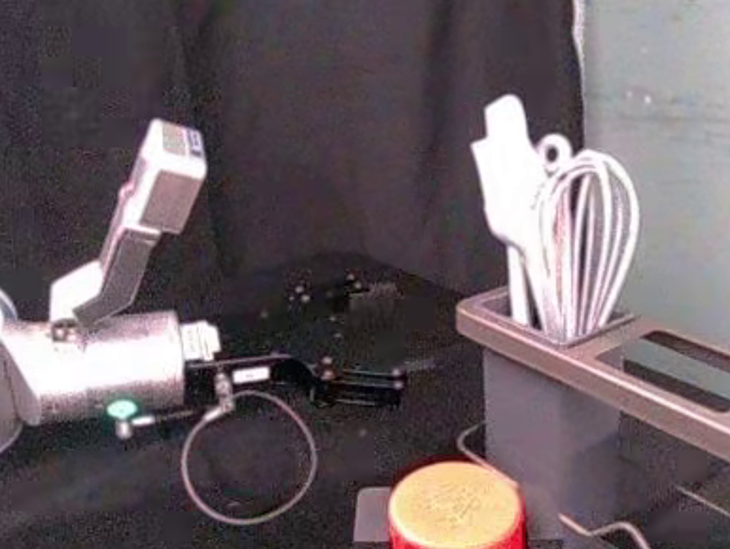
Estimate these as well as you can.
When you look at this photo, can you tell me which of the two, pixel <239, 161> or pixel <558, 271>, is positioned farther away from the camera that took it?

pixel <239, 161>

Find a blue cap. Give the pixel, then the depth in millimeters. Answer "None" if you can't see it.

None

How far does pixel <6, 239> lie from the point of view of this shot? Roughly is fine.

807mm

